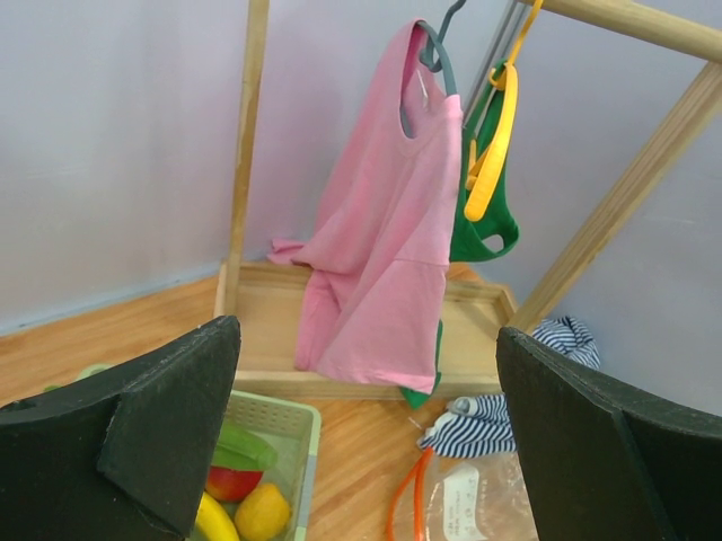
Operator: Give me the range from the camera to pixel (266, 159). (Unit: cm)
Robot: I'd estimate 72.8 centimetres.
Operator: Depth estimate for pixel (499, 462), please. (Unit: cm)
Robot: Around 63.0 centimetres.
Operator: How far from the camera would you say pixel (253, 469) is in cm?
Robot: About 46.3 centimetres from the camera.
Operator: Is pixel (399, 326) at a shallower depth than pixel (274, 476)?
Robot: Yes.
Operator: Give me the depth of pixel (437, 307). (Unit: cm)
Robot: 42.0 centimetres from the camera.
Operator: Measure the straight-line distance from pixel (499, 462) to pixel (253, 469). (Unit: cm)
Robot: It comes to 35.8 centimetres.
